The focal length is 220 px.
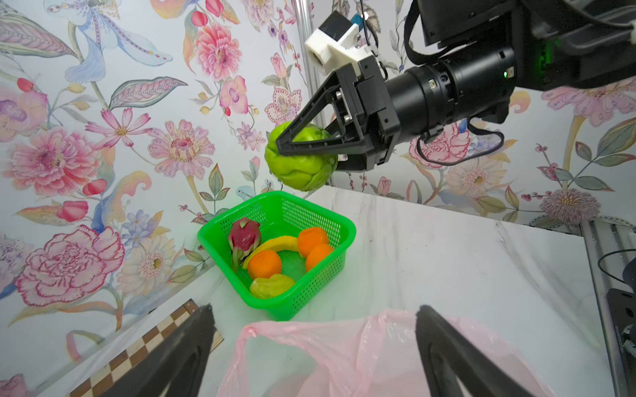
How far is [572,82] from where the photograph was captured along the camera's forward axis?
161mm

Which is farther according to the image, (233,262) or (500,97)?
(233,262)

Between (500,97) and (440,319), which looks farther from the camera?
(500,97)

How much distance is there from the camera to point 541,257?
0.44 m

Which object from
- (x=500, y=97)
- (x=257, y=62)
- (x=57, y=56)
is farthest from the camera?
(x=257, y=62)

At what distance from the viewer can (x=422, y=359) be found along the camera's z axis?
91mm

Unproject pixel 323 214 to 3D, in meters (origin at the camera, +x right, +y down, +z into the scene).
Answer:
(0.021, 0.050, 0.549)

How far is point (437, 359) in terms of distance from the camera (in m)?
0.08

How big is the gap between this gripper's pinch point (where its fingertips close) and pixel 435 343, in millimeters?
46

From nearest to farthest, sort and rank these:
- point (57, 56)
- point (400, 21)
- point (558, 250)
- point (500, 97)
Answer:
1. point (500, 97)
2. point (57, 56)
3. point (558, 250)
4. point (400, 21)

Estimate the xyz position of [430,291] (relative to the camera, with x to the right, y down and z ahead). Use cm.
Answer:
(22.1, 17.7, 42.5)

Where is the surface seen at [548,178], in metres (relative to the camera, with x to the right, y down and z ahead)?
(0.544, -0.032, 0.519)

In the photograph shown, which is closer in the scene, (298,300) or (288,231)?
(298,300)

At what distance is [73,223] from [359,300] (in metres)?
0.58

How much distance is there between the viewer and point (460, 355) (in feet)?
0.22

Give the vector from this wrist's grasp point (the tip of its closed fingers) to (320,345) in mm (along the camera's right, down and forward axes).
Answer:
(7, 103, 147)

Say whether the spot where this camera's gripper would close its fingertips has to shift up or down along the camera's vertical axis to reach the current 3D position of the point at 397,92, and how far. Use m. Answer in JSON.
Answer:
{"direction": "up", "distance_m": 0.132}

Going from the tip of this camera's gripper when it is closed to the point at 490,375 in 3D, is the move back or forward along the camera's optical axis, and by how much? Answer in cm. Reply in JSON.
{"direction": "back", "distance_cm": 3.4}

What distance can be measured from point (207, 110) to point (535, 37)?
0.63 meters

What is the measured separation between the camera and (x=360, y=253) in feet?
1.79

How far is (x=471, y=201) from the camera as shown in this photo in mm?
649

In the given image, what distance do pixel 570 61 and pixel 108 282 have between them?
76.3 centimetres

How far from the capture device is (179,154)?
560mm

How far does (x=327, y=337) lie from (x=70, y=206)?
53.7 cm

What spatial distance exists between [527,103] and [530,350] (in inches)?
18.16

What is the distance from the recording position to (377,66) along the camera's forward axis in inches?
6.99

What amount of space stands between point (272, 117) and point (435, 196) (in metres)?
0.58
